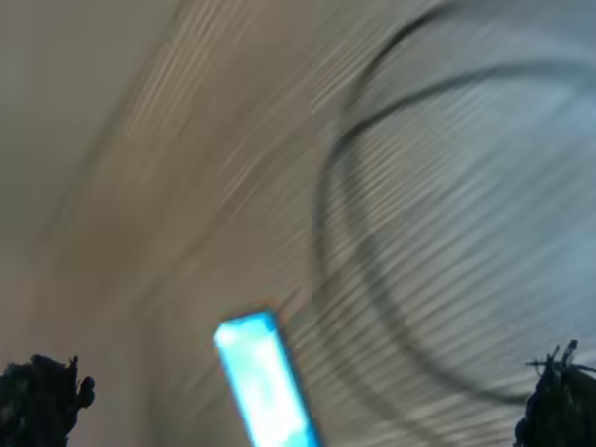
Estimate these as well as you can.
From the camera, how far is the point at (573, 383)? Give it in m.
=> The camera sees the point at (573, 383) at a depth of 0.082 m.
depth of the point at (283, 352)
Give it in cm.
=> In this image, the depth of the point at (283, 352) is roughly 39.9 cm.
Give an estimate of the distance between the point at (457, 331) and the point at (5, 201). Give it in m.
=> The point at (457, 331) and the point at (5, 201) sit about 0.574 m from each other.
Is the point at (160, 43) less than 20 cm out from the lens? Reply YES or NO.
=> NO
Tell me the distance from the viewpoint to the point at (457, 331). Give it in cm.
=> The camera sees the point at (457, 331) at a depth of 30.3 cm.
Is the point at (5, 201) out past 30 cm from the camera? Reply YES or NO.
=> YES
